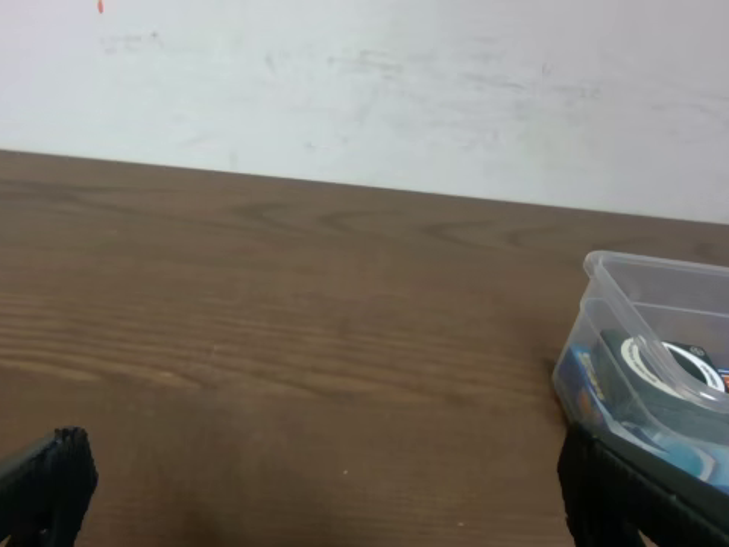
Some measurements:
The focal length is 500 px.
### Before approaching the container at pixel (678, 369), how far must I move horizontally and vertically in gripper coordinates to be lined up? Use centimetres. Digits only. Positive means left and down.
-17.8, 7.5

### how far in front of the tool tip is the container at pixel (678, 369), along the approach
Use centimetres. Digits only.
12.4

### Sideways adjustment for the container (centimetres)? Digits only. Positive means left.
-17.8

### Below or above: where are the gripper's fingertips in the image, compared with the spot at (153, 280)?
below

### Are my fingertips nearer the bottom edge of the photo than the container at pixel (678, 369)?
yes

